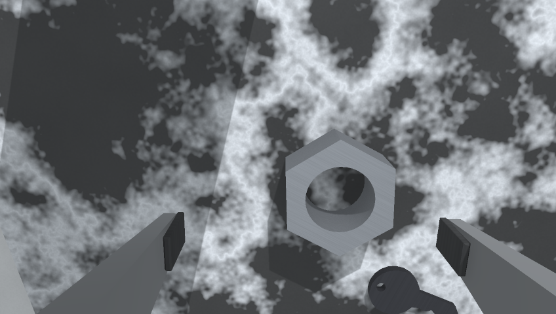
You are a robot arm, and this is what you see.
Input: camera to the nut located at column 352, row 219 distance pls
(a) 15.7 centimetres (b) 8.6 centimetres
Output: (a) 15.7 centimetres
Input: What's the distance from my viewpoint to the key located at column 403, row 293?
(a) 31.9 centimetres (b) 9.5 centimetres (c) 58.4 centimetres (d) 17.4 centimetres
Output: (d) 17.4 centimetres
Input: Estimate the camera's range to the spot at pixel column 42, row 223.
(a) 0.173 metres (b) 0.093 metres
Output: (a) 0.173 metres
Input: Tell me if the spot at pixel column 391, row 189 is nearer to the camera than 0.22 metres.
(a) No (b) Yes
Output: (b) Yes
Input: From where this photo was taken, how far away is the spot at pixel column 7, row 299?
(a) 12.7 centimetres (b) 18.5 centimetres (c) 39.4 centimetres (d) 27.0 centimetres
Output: (b) 18.5 centimetres
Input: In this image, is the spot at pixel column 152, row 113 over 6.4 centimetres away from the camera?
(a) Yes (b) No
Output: (a) Yes
